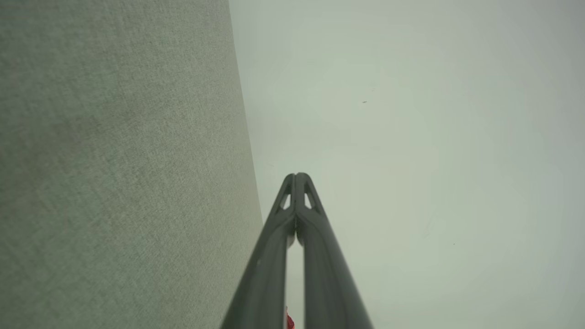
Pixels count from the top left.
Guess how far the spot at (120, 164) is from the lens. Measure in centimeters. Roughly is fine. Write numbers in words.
fifteen centimetres
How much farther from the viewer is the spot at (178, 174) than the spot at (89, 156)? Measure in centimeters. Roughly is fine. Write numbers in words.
eight centimetres
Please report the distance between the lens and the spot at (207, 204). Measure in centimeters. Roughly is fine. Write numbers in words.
twenty-six centimetres
